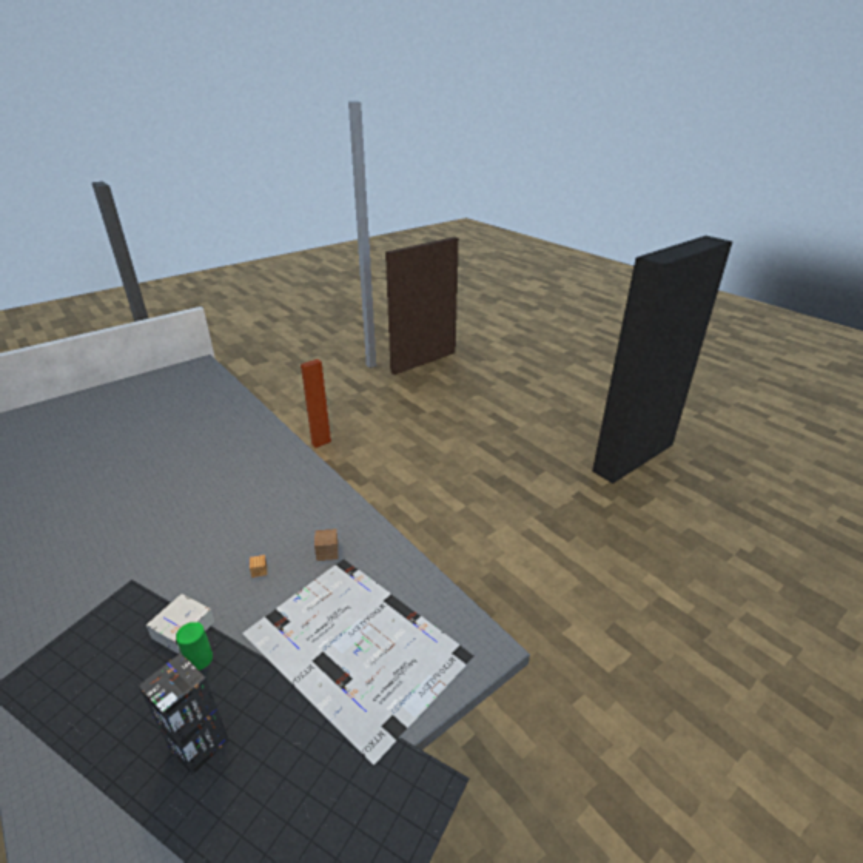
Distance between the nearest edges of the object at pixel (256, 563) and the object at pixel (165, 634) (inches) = 3.8
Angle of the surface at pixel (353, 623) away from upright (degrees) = 90
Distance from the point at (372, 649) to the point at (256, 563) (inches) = 10.3
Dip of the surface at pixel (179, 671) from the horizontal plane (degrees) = 0
